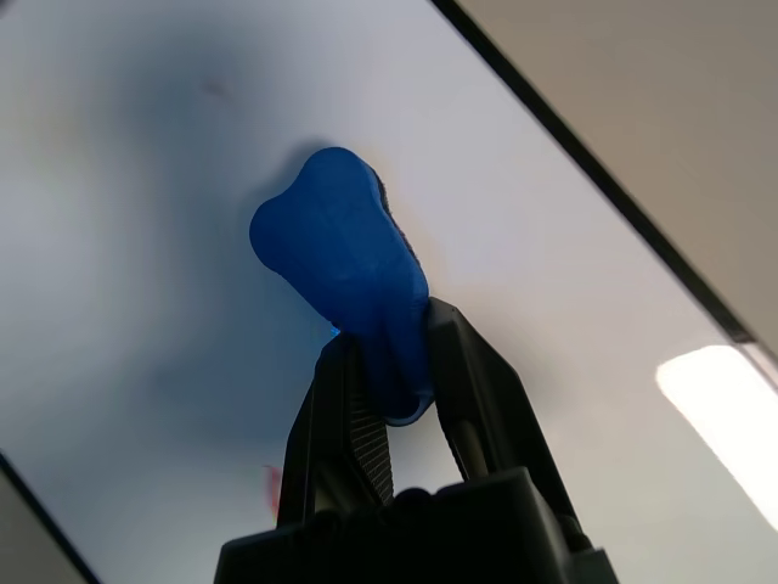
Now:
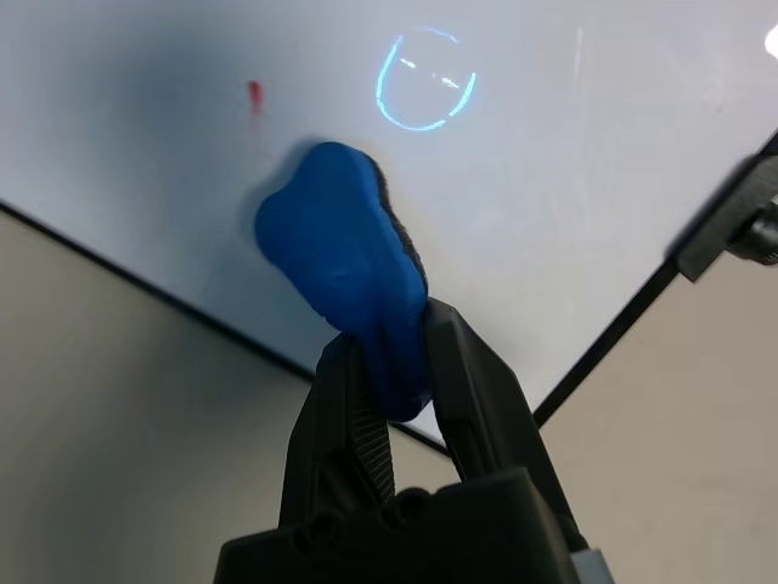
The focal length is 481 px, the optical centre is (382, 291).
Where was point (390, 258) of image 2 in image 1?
moved
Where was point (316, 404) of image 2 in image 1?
on the gripper
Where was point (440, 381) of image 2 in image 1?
on the gripper
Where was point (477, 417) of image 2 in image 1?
on the gripper
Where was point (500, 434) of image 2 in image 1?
on the gripper
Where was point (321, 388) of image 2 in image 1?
on the gripper
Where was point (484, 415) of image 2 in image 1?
on the gripper
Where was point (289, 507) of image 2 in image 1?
on the gripper
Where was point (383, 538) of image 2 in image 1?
on the gripper
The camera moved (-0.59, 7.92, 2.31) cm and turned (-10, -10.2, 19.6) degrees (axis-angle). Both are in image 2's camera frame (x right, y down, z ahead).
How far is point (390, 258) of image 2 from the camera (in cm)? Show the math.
Match in image 1: it moved, so can't triangulate
Depth ≈ 12.1 cm
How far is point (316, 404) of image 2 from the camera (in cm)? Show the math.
Match in image 1: it moves with the camera, so can't triangulate
Depth ≈ 10.1 cm
